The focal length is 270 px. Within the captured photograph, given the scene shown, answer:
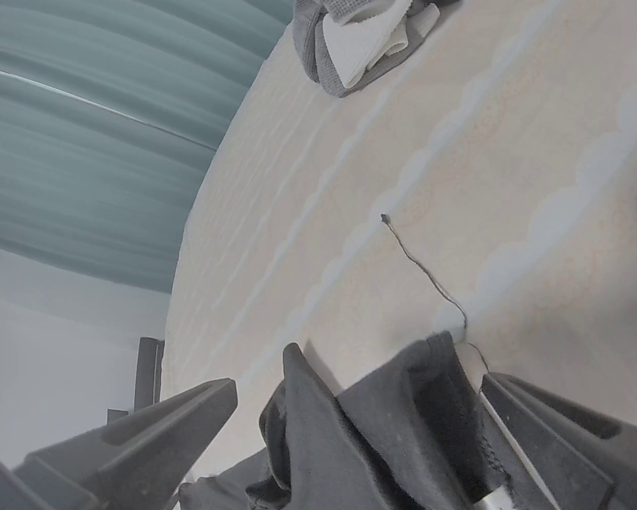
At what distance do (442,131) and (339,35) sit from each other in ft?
0.454

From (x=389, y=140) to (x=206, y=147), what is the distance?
1.585m

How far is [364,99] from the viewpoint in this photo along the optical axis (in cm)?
20.5

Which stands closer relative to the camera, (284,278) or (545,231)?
(545,231)

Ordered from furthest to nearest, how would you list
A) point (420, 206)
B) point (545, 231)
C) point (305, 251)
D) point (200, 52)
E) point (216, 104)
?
point (216, 104), point (200, 52), point (305, 251), point (420, 206), point (545, 231)

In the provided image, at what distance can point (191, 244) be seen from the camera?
0.929m

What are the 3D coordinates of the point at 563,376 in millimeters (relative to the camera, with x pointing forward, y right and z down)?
(63, 81, 42)

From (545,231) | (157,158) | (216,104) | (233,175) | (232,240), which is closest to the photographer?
(545,231)

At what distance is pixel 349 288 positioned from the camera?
16.5 centimetres

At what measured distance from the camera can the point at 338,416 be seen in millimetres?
130

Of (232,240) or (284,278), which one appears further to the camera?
(232,240)

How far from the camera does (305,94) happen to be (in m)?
0.337

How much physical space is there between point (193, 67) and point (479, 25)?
4.800 feet

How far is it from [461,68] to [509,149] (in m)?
0.072

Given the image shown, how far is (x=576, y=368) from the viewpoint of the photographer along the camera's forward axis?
2.35 inches

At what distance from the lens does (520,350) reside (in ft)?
0.256

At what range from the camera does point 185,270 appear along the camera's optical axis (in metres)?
0.918

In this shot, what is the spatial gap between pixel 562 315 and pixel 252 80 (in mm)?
1537

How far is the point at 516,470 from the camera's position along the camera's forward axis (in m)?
0.064

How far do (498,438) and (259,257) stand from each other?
10.94 inches

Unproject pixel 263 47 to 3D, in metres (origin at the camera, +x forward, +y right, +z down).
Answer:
(1.102, -0.294, -1.003)

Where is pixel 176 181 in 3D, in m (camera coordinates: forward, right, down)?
(1.604, -0.920, -0.459)

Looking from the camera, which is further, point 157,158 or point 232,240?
point 157,158
